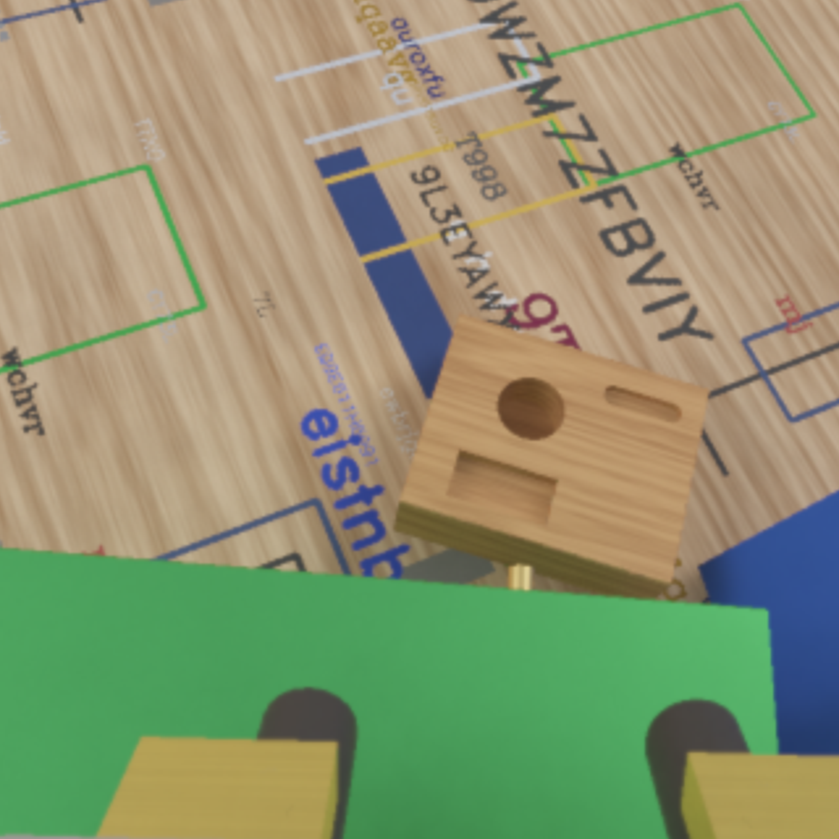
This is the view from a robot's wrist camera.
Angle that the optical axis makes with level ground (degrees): 66°
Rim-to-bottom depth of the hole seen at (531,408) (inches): 0.7 inches
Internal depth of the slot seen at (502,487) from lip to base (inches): 0.2 inches
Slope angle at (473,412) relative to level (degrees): 0°
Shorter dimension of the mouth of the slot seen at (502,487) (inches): 0.6 inches
